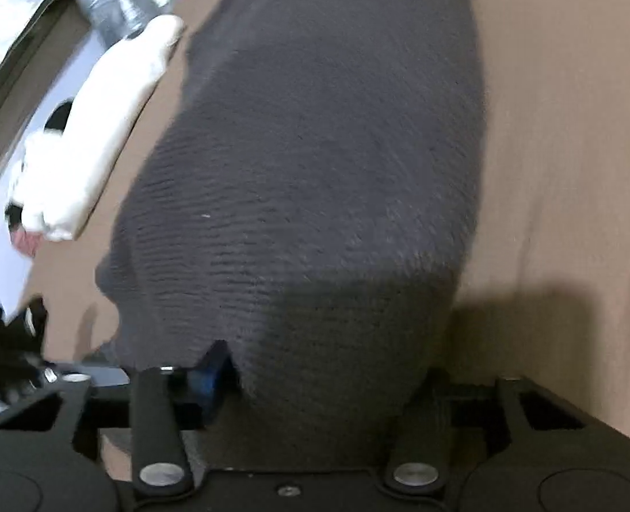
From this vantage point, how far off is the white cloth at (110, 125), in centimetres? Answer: 50.3 cm
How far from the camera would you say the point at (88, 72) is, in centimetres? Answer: 108.2 cm
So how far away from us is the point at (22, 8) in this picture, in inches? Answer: 29.7 in
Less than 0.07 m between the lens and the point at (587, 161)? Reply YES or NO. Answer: NO
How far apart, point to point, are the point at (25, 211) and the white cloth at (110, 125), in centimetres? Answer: 22.3 cm
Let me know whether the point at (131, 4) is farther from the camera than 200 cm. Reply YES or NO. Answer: NO
